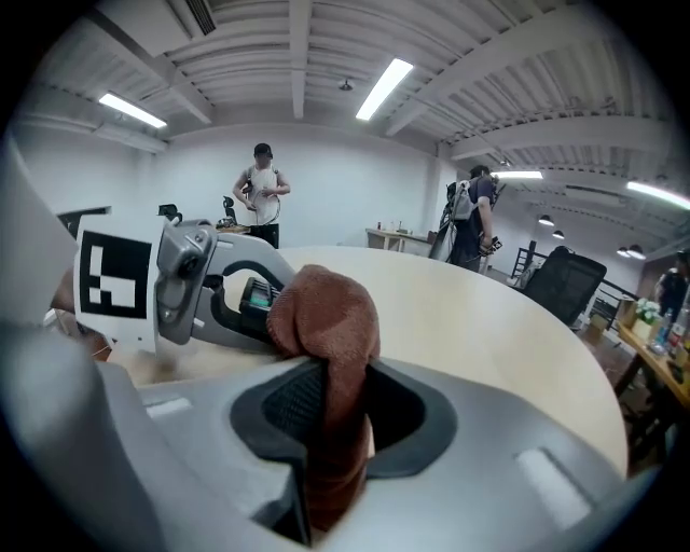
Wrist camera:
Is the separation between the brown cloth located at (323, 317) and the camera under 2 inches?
No.

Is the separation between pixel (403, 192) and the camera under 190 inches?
Yes.

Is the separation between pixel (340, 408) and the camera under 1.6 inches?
No.

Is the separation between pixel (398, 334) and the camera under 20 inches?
Yes.

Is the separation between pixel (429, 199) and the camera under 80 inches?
No.

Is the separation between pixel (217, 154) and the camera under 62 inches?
No.

